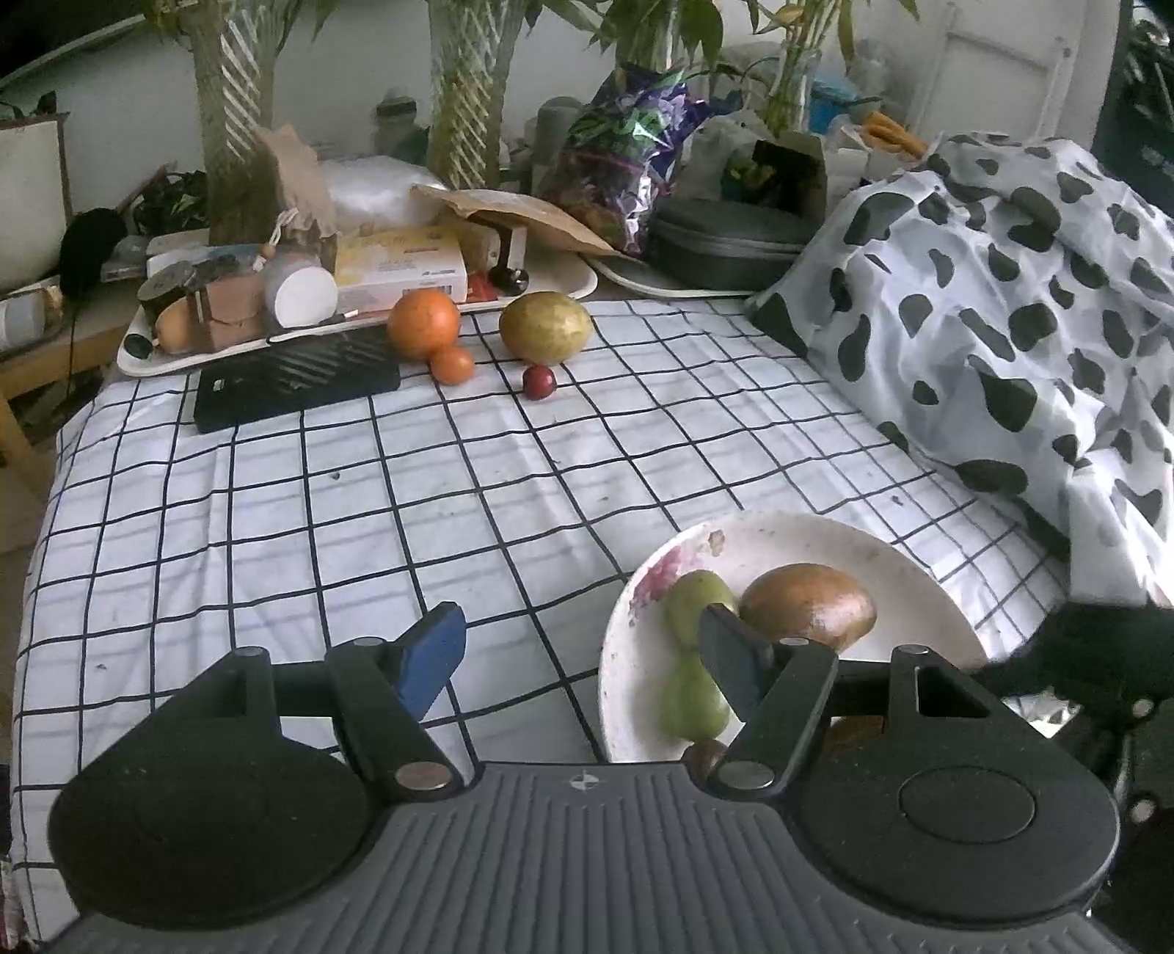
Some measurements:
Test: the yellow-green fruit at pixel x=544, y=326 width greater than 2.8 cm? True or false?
true
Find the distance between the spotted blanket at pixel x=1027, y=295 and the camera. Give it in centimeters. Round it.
I'd say 41 cm.
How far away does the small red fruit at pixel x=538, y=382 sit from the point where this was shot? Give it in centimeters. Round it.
About 34 cm from the camera.
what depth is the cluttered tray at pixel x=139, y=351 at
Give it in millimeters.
322 mm, roughly.
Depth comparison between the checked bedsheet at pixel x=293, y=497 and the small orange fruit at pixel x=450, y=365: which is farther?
My answer is the small orange fruit.
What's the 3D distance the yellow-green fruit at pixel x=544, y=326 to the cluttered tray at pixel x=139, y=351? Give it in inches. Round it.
13 in or so.
